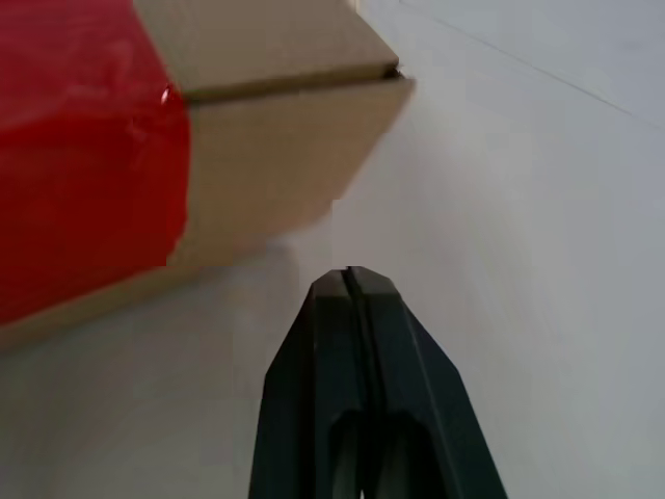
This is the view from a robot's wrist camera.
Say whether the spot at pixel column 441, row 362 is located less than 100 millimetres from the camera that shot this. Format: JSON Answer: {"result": true}
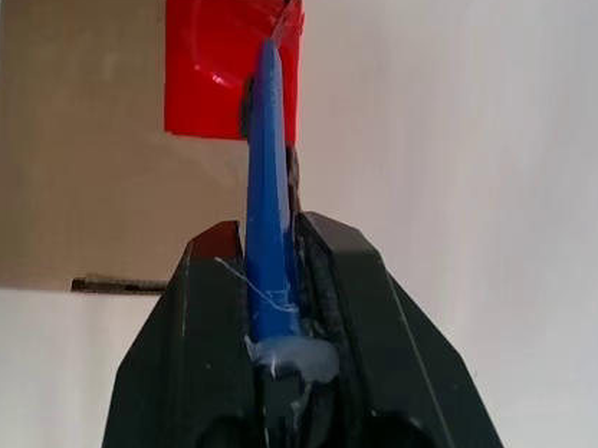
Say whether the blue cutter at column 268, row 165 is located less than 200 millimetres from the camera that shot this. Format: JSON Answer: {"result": true}
